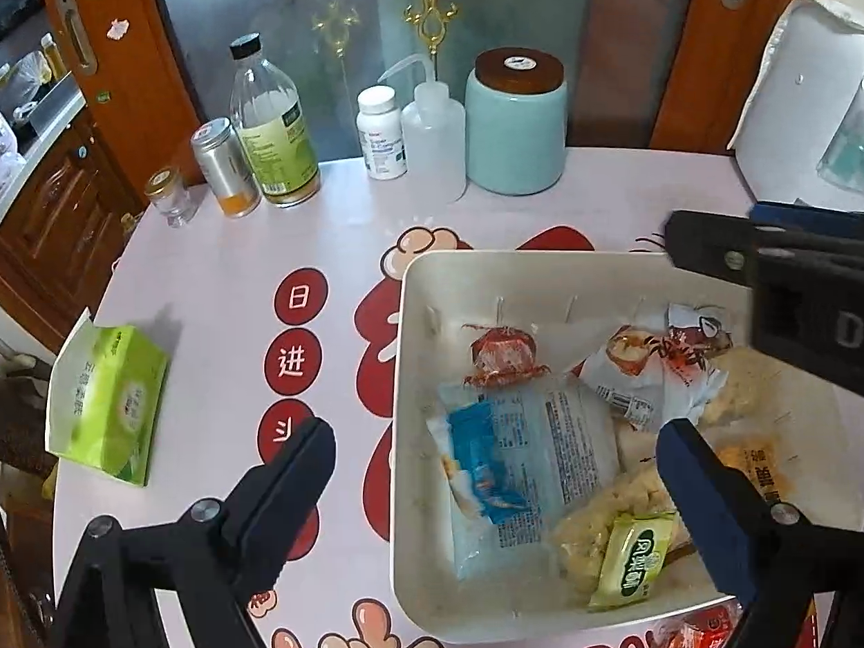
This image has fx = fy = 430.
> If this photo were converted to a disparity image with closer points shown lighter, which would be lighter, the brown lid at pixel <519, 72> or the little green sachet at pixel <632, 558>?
the little green sachet
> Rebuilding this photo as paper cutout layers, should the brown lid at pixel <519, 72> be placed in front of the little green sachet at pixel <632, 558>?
no
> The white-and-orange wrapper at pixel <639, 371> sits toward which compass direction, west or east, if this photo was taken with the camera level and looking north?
east
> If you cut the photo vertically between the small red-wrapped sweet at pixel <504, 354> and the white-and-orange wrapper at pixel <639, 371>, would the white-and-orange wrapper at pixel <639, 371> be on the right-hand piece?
yes
